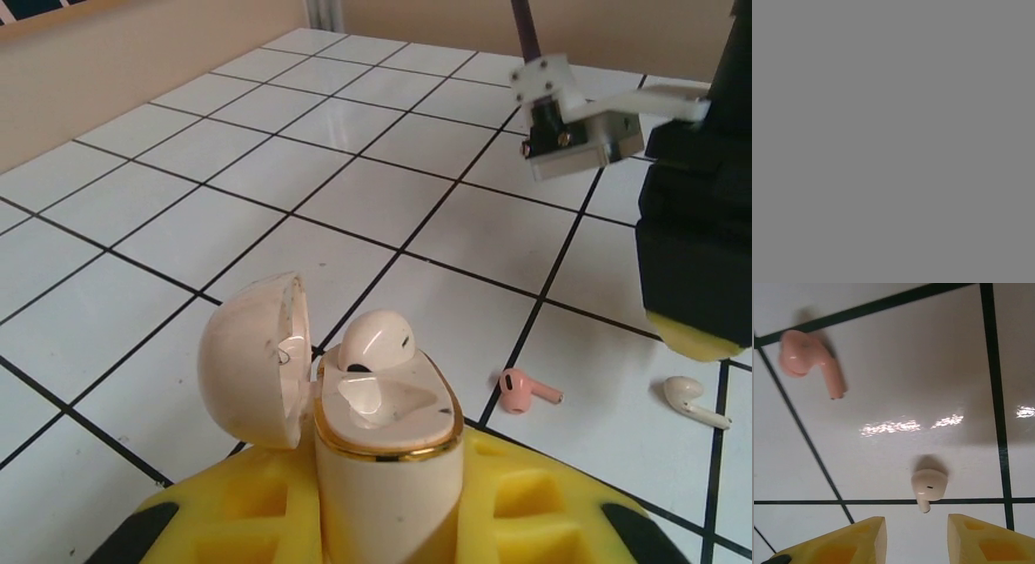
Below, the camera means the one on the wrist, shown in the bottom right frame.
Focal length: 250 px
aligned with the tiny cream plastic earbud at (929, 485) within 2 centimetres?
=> yes
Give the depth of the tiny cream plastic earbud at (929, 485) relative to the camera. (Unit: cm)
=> Close to 12.1 centimetres.
